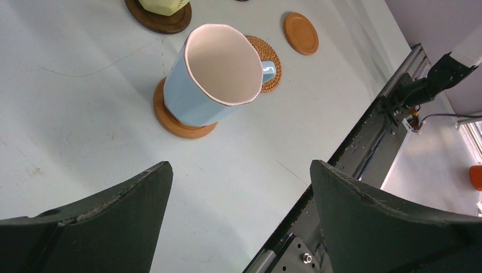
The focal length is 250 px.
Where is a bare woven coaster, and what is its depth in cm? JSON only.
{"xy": [268, 55], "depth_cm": 41.9}
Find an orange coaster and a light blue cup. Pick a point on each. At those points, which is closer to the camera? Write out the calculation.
Orange coaster: at (300, 31), depth: about 48.1 cm
Light blue cup: at (218, 75), depth: about 26.7 cm
Comparison: 26.7 < 48.1
Closer: light blue cup
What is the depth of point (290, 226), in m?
0.37
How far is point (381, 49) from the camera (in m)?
0.66
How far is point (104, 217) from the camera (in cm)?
7.7
